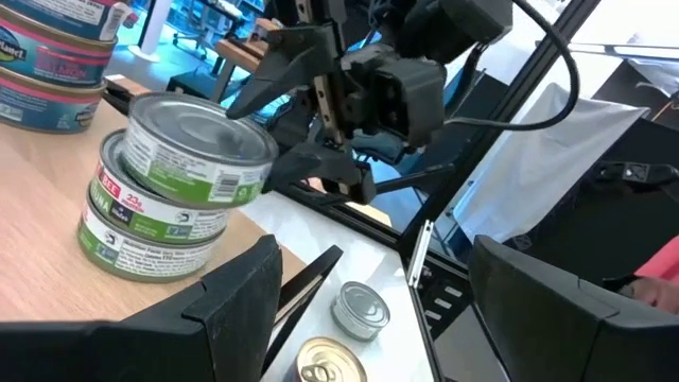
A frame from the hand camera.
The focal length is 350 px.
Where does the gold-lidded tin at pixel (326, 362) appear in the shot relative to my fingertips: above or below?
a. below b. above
a.
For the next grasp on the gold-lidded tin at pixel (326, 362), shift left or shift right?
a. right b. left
b.
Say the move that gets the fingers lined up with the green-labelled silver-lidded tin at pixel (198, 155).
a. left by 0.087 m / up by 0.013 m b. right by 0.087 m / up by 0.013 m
a.
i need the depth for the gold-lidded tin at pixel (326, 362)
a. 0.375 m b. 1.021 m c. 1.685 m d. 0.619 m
a.
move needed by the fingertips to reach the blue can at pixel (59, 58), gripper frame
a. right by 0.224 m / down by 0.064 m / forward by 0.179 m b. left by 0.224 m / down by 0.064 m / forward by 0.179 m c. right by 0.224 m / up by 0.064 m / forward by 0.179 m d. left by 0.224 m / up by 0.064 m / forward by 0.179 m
d.
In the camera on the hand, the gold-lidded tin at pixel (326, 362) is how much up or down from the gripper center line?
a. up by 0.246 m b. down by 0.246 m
b.
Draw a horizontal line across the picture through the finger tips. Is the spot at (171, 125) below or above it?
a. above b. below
a.
